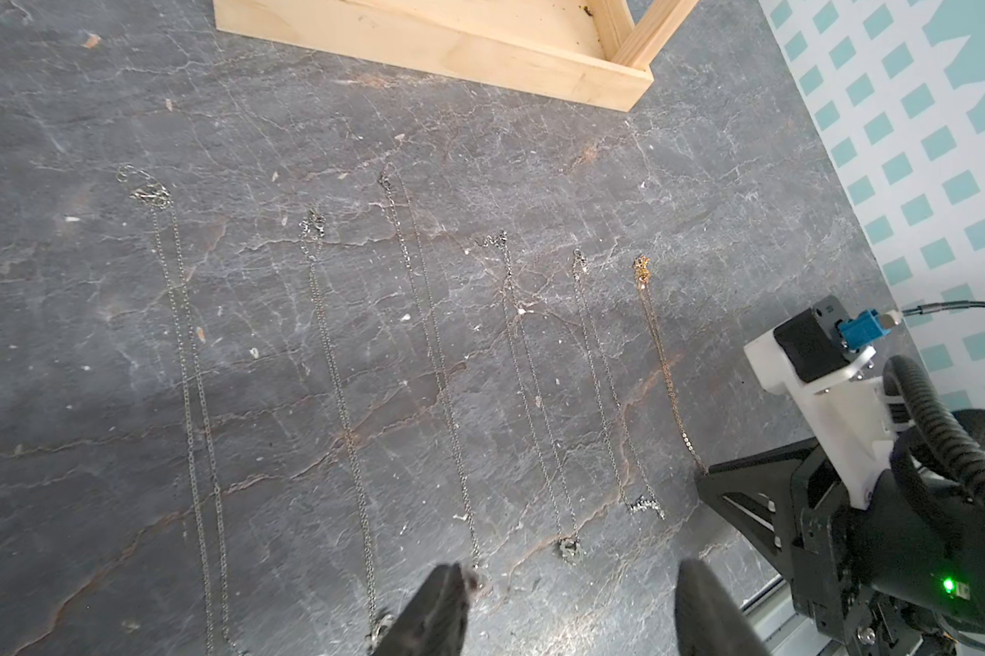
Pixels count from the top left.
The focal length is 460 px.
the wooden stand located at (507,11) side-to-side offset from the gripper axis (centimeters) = left by 4.3
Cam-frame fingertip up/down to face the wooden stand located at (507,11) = up
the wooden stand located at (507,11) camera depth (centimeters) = 37.3
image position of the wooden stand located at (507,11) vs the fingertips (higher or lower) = higher
